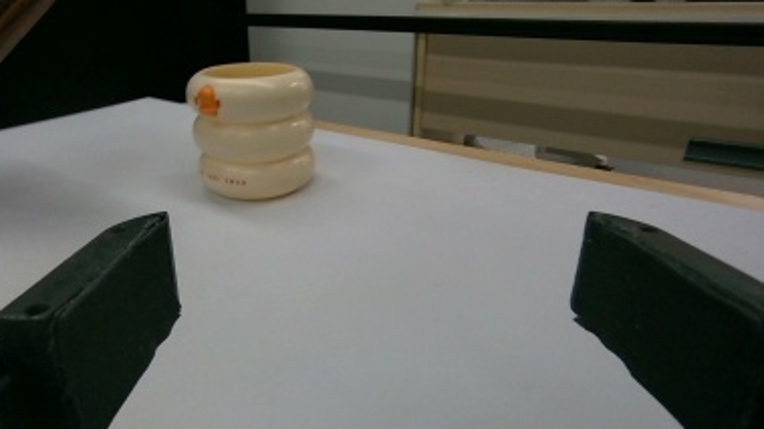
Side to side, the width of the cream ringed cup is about 4 inches.
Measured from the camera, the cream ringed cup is 13 inches away.
